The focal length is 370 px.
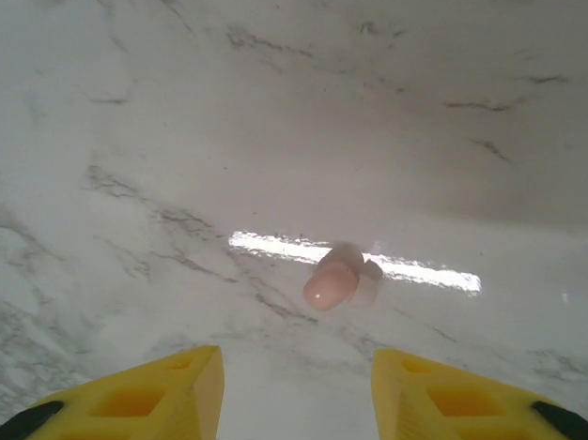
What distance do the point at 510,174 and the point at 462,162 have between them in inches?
0.55

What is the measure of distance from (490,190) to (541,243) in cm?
2.3

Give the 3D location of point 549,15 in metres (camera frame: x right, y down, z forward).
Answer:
(0.064, -0.051, 0.092)

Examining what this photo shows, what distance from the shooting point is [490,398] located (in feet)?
0.215

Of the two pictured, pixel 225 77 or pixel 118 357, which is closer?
pixel 225 77

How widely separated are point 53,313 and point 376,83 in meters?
0.237

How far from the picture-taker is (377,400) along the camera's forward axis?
8.7cm

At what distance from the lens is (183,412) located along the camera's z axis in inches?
2.54

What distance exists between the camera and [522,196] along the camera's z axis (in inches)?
4.32

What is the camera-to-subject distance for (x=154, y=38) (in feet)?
0.440

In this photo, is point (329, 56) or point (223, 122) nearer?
point (329, 56)

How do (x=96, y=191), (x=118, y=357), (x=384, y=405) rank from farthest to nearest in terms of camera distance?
(x=118, y=357) > (x=96, y=191) > (x=384, y=405)

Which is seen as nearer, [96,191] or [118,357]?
[96,191]

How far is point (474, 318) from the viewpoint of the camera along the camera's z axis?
0.130 meters

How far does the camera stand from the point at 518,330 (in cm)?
12.6

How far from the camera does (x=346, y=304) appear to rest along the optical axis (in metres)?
0.148

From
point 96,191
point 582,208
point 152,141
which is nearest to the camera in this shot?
point 582,208

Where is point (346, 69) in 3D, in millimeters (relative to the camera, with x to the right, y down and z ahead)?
(16, -46, 114)

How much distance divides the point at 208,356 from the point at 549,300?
0.356ft

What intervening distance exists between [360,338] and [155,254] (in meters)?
0.102

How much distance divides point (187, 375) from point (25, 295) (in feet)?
0.732

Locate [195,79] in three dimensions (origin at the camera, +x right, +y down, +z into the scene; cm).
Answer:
(-3.5, -5.1, 13.4)

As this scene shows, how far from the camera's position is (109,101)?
0.152 m
